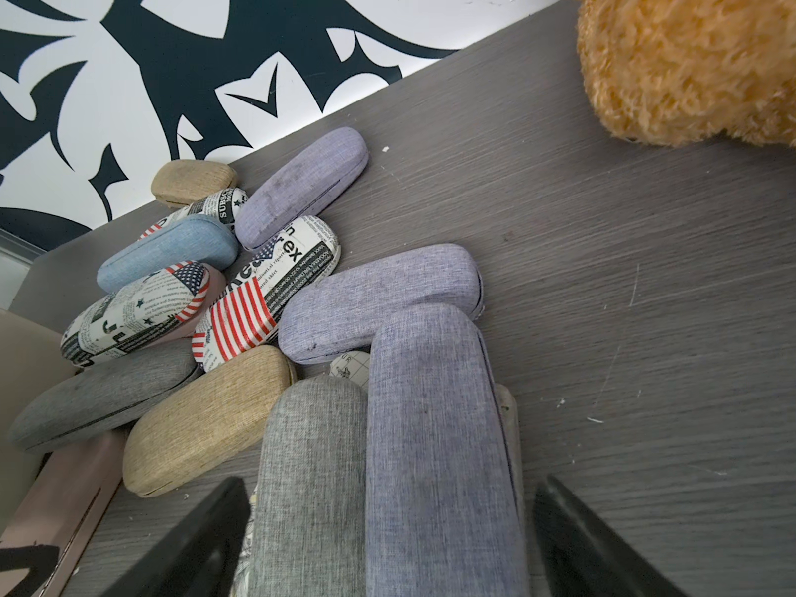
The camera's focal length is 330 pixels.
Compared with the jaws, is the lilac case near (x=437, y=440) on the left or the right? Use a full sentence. To grasp the lilac case near (x=437, y=440), the jaws have to slide right.
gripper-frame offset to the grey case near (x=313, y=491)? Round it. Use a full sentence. Move the gripper 4 centimeters to the left, 6 centimeters down and 4 centimeters forward.
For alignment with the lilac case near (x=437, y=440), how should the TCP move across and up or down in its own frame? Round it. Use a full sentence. It's 2 centimeters to the right and 3 centimeters down in the gripper's frame.
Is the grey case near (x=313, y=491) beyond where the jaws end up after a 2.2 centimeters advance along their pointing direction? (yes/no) yes
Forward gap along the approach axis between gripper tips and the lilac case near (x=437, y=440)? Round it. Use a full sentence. For the fingertips to be even with the lilac case near (x=437, y=440), the arm must advance 4 centimeters.
